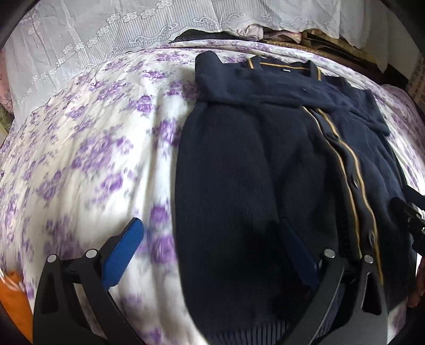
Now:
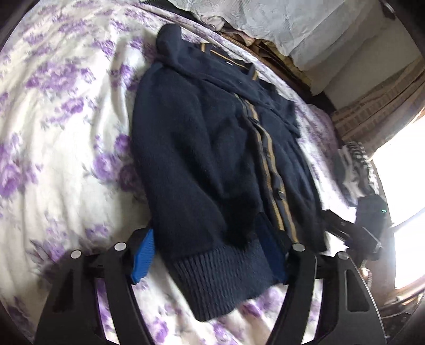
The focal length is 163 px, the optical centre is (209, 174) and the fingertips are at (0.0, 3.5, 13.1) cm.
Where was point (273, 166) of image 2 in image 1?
[363, 197]
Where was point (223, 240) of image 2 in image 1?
[273, 311]
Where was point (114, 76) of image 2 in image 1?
[155, 135]
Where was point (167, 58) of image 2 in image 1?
[207, 95]
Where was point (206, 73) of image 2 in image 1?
[261, 94]
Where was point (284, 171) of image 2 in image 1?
[377, 197]
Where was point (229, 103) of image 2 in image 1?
[296, 124]
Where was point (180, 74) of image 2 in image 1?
[231, 106]
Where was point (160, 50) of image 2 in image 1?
[200, 86]
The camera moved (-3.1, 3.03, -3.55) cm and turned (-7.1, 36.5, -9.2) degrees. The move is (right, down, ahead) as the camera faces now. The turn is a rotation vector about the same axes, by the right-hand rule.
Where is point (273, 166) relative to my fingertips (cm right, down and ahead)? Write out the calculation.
Match in image 1: (363, 197)
Lens distortion: too large to triangulate
Depth by eye ≈ 19.5 cm
Right of the camera ≈ 8.0 cm
Down from the camera ≈ -1.0 cm
From the fingertips = (right, down, depth) - fingertips = (8.0, -1.0, 19.5) - (0.0, 3.5, 13.1) = (8.0, -4.5, 6.4) cm
Is that point where the fingertips would close? no
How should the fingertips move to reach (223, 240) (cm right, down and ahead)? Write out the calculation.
Match in image 1: (273, 311)
Lens distortion: too large to triangulate
Depth by eye ≈ 11.5 cm
Right of the camera ≈ 1.0 cm
Down from the camera ≈ 4.9 cm
From the fingertips = (right, down, depth) - fingertips = (1.0, 4.9, 11.5) - (0.0, 3.5, 13.1) = (1.0, 1.4, -1.6) cm
Is that point where the fingertips would close? yes
